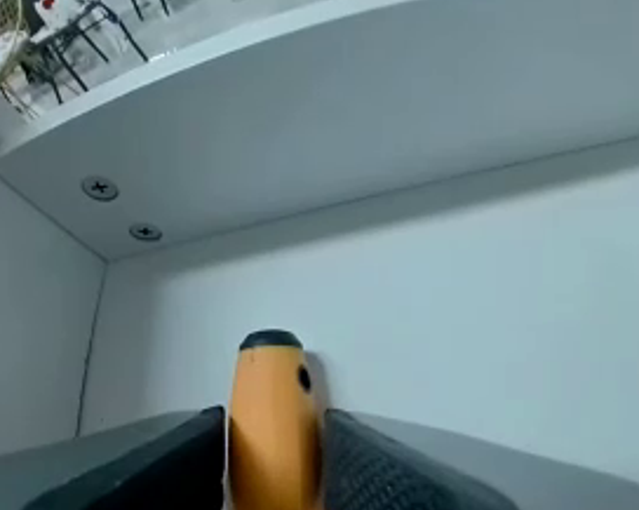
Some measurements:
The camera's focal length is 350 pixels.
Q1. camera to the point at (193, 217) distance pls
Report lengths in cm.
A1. 14.1cm

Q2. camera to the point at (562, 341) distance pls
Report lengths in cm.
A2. 10.2cm

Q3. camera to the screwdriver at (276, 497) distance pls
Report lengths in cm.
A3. 9.4cm

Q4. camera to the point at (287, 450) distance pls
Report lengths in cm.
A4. 9.8cm

